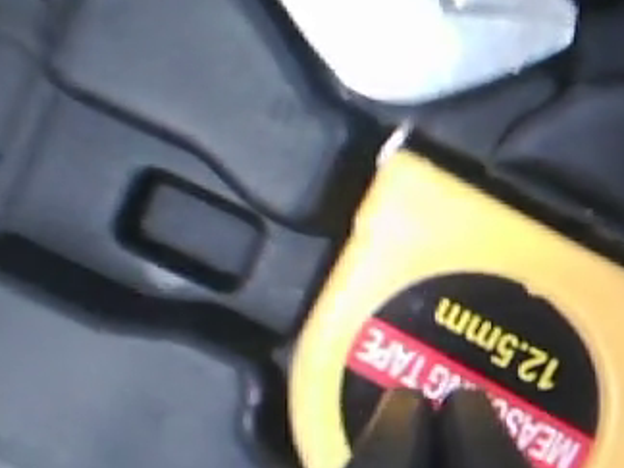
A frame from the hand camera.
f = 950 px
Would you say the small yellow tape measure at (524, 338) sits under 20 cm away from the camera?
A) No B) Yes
B

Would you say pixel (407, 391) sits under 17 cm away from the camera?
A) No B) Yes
B

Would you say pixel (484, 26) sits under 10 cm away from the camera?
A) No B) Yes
A

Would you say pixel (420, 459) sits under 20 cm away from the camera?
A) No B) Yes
B

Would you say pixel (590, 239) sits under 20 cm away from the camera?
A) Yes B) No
A

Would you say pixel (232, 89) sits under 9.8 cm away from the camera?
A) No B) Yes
A

